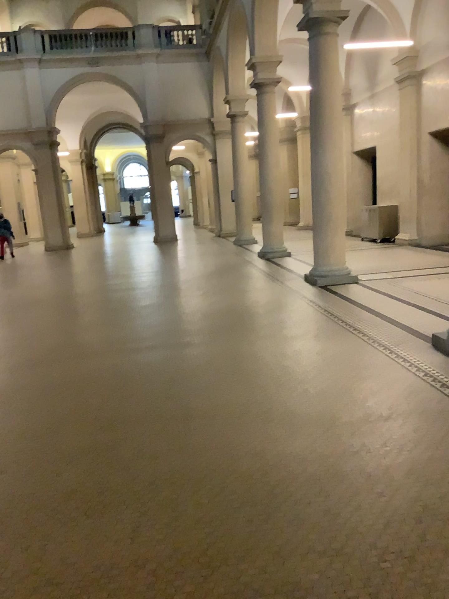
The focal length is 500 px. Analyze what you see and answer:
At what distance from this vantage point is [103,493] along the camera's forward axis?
2.73 meters

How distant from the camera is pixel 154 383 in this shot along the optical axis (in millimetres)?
4344

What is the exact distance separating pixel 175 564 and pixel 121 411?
1.75 m

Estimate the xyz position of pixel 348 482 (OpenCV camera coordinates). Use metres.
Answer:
(0.68, 1.02, 2.70)

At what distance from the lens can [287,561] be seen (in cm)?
214

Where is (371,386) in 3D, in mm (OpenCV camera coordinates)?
(1174, 737, 3943)

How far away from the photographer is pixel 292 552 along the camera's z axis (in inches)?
86.6

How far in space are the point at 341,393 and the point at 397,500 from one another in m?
1.37

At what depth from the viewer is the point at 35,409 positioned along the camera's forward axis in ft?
12.9

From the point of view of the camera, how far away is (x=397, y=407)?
3.54 m

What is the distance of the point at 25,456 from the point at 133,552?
129cm

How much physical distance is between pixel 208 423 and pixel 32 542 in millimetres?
1426

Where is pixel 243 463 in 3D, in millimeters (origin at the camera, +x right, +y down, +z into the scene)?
(117, 1012, 2959)

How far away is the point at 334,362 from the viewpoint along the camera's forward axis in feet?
14.8

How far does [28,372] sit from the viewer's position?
4828 millimetres

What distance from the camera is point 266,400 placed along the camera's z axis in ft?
12.6

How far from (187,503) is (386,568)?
1.02 meters
